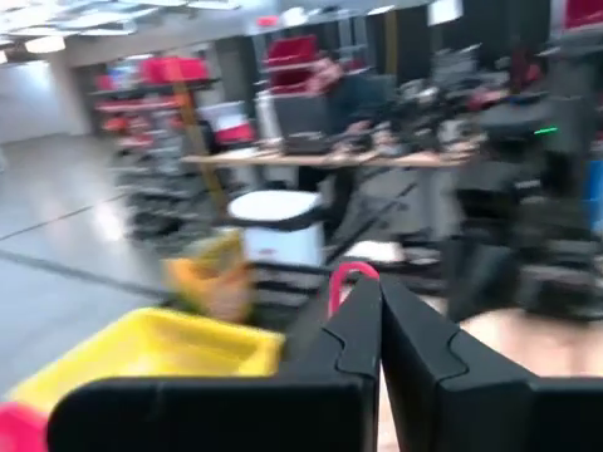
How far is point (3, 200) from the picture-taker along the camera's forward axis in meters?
5.223

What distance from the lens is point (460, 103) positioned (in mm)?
2175

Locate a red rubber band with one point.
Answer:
(349,276)

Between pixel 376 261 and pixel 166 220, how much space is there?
2736mm

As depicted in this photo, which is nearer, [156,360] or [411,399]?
[411,399]

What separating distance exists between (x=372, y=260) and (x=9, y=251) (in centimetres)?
400.5

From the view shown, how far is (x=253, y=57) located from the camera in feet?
13.932

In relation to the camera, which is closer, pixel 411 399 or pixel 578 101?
pixel 411 399

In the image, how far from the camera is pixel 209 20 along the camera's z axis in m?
4.692

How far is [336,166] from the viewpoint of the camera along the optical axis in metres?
2.082

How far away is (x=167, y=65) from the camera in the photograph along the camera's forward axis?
279.5cm

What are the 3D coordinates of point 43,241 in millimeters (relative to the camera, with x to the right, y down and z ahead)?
(-2304, 143, 3876)

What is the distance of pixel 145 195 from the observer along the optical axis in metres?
3.255

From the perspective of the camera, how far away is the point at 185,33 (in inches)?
189.21

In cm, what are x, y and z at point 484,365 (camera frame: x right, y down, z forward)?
(2.8, 2.1, 5.9)

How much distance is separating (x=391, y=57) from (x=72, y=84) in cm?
393.4

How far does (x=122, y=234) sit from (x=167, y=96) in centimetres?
144.8

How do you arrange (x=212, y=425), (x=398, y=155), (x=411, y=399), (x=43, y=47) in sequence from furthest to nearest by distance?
(x=43, y=47)
(x=398, y=155)
(x=411, y=399)
(x=212, y=425)
